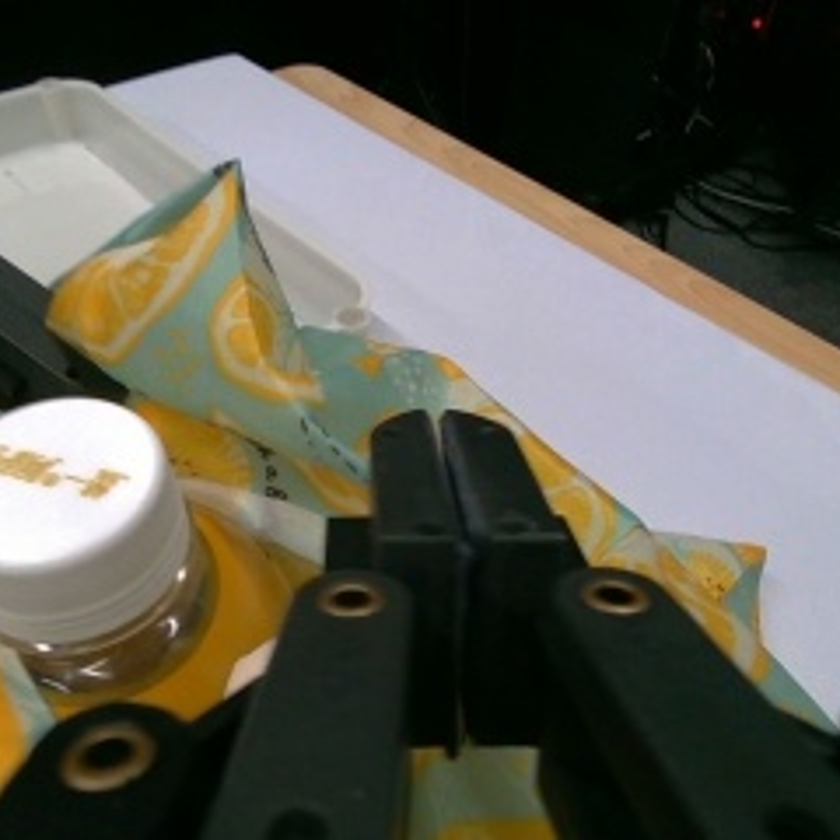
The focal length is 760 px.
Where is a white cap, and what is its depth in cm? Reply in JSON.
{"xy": [61, 498], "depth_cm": 9.6}
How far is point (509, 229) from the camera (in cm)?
44.7
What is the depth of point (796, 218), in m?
1.693
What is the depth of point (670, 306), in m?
0.400
